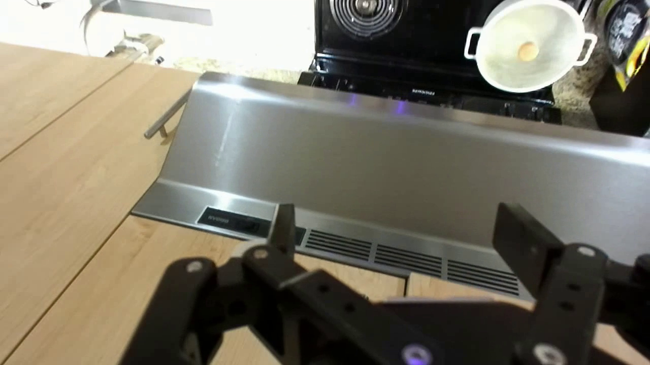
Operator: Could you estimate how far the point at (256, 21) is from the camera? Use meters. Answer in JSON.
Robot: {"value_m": 1.267}
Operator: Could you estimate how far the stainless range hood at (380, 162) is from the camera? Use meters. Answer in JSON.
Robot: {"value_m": 0.472}
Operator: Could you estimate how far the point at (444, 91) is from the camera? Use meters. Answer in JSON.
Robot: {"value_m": 1.120}
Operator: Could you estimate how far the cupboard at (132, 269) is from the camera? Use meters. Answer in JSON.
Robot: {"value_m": 0.463}
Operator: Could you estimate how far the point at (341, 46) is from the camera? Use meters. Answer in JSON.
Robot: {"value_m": 1.222}
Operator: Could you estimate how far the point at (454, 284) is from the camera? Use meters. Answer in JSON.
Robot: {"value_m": 0.448}
